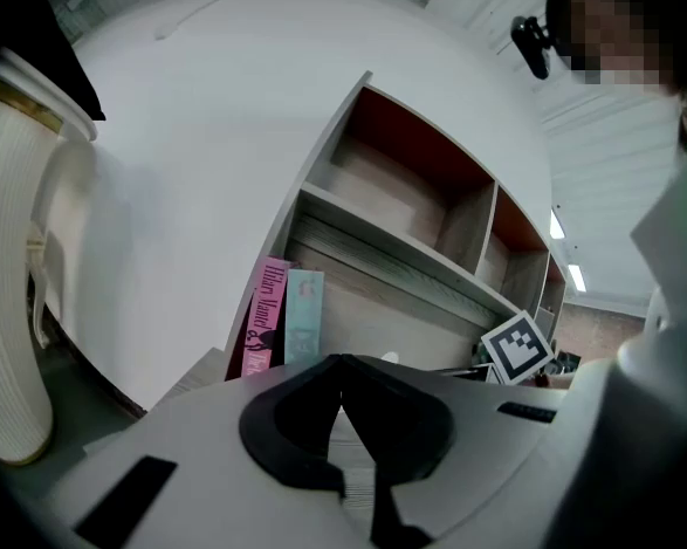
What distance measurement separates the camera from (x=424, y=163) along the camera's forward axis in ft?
1.046

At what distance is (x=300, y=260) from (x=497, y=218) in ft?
1.605

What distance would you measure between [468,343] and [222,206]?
2.292ft

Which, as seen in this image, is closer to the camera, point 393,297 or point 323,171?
point 323,171

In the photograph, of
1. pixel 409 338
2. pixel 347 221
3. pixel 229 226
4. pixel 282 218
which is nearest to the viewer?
pixel 282 218

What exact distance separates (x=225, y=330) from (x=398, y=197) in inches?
18.16

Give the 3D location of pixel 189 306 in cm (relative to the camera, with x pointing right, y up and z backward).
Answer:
(-31.7, -6.7, -29.0)

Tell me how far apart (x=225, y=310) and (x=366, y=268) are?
0.966 ft

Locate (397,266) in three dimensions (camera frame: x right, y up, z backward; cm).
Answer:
(11.0, 1.7, -35.4)

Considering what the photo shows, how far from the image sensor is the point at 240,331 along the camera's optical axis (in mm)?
197

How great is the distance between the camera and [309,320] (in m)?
0.172

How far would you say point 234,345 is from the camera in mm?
193

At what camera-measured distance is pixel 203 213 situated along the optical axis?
11.10 inches

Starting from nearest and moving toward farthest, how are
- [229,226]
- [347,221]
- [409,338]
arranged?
1. [347,221]
2. [229,226]
3. [409,338]

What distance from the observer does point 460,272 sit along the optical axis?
0.251 m

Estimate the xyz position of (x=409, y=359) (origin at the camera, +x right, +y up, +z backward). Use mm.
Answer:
(161, -211, -398)

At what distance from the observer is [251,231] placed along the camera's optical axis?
1.003 feet

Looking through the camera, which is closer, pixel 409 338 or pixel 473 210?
pixel 473 210

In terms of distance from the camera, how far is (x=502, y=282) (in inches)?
17.77

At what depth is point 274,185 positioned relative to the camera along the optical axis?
1.006 feet

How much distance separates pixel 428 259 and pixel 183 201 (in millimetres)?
475

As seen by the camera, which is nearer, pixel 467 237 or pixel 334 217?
pixel 334 217

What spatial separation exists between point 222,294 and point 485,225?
0.510 metres
